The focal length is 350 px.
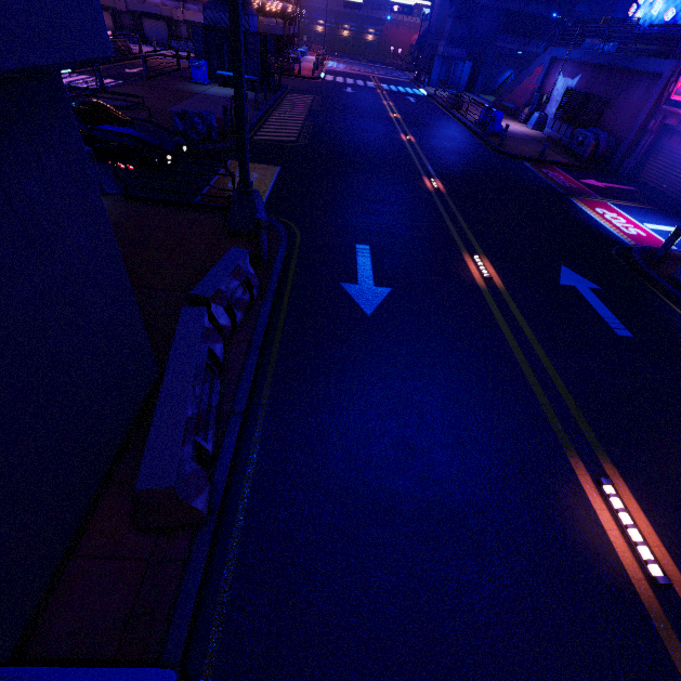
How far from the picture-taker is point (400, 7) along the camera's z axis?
38308 millimetres

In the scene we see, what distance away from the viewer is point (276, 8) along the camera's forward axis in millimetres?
32064

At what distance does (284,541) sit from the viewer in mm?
3684

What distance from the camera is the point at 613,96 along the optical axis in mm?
19529

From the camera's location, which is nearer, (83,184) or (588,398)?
(83,184)

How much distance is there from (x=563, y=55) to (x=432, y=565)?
33.1m

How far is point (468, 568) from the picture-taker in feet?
12.2

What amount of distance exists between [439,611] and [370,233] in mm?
8271

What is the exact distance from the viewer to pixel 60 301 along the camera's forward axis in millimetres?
2809

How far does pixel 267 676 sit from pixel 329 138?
734 inches

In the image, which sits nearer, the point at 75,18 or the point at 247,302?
the point at 75,18

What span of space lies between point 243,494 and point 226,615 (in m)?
1.11

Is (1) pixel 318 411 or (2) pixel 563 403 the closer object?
(1) pixel 318 411

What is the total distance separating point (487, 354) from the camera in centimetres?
635

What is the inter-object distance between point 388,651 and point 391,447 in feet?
6.80

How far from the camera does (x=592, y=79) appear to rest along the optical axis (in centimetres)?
2124

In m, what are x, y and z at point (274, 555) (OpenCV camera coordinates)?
(-0.68, 2.22, 3.58)

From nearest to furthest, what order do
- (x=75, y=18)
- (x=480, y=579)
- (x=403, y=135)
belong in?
1. (x=75, y=18)
2. (x=480, y=579)
3. (x=403, y=135)

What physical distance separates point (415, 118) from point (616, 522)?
26.2 metres

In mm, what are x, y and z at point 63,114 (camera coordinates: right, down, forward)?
(-2116, -1728, 2651)

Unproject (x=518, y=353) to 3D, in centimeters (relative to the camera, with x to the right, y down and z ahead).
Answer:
(333, 24, 649)

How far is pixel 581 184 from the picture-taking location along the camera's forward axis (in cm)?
1629

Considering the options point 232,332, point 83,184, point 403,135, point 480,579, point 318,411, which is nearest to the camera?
point 83,184
